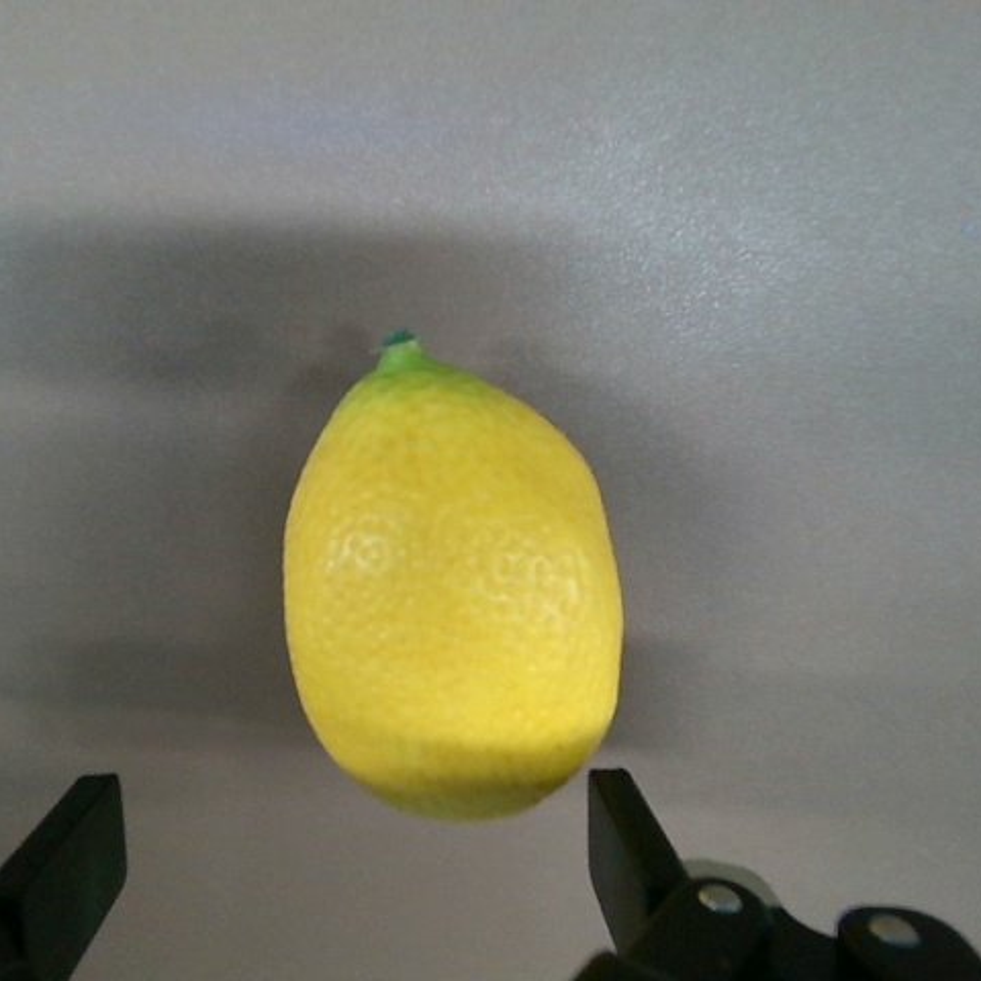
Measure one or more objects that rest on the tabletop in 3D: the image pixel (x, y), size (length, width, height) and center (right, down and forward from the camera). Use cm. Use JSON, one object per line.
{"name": "yellow lemon", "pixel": [452, 599], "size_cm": [6.7, 6.3, 5.3], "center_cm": [-0.7, 1.5, 14.7]}

